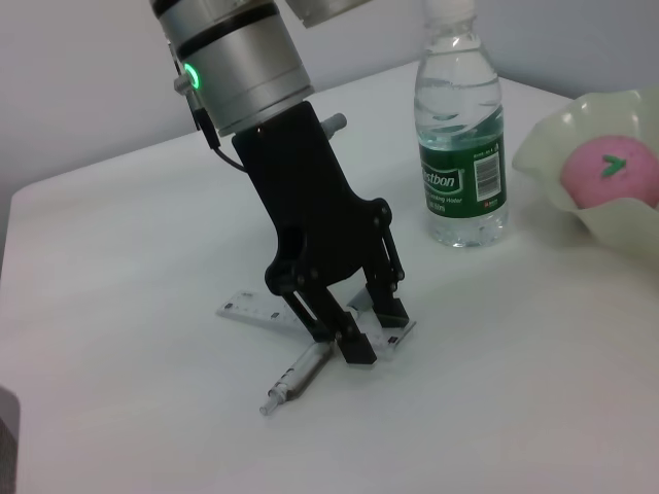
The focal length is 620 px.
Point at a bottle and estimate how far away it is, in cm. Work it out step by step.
Location: (462, 140)
Opposite edges: (415, 125), (503, 120)
Apparent span = √((503 − 415)² + (125 − 120)²) = 88 px
Actual span ≈ 5.8 cm
Distance = focal length × actual span ÷ apparent span = 620 × 5.8 ÷ 88 = 40.9 cm
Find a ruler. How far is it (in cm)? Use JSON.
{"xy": [270, 314], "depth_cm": 44.3}
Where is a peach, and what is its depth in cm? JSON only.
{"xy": [613, 170], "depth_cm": 42.2}
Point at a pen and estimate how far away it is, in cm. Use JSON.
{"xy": [297, 376], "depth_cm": 37.1}
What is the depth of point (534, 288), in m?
0.411
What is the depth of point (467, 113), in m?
0.409
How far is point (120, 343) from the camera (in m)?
0.451
